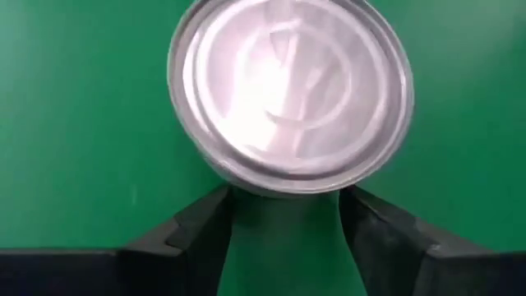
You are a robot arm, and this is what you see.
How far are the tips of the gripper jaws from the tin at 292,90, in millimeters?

48 mm

